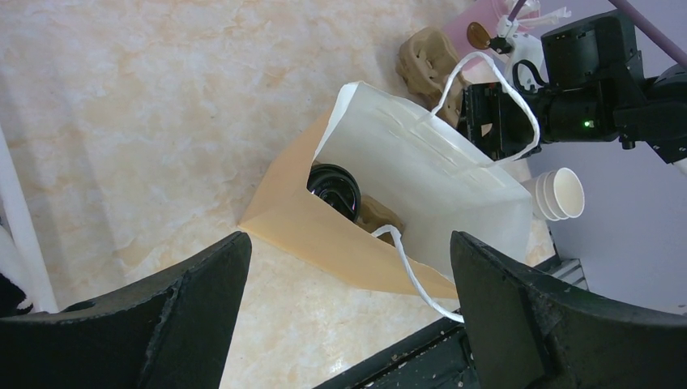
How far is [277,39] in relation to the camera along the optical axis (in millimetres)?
554

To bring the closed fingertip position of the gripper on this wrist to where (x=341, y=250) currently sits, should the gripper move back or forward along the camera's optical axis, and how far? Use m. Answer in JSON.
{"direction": "forward", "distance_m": 0.217}

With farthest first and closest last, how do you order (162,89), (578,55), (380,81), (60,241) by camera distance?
(380,81), (162,89), (60,241), (578,55)

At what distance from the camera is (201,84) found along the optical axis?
0.48 meters

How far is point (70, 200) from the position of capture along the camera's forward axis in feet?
1.29

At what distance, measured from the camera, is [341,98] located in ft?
0.90

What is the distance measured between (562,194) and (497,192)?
31.6 centimetres

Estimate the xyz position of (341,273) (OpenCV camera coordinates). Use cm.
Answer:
(-1.1, 11.1, 49.4)

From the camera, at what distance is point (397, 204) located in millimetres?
491

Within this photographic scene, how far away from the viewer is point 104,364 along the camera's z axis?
61 mm

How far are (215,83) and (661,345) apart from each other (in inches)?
21.02

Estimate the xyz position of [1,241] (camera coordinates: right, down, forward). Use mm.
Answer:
(-280, 37, 279)

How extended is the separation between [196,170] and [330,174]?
19.6 centimetres

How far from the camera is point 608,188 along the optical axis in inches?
28.75

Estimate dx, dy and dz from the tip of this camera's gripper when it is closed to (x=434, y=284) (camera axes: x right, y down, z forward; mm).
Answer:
(76, 61, 164)

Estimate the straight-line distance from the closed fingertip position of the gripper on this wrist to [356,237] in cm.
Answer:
14.3

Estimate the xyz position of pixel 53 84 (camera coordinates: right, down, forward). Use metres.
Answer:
(-0.346, -0.129, 0.405)

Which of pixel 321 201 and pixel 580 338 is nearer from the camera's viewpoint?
pixel 580 338

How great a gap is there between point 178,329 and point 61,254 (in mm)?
402

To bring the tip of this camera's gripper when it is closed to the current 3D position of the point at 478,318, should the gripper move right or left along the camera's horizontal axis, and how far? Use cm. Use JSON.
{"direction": "right", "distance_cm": 4.3}

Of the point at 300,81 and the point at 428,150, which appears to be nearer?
the point at 428,150

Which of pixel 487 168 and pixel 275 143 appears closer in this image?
pixel 487 168

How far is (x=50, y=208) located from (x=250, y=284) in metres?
0.24

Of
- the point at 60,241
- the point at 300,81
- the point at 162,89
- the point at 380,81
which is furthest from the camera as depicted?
the point at 380,81

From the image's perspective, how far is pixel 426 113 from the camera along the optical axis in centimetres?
30.4

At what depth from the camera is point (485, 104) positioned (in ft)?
1.41

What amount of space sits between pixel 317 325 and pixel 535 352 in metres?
0.46
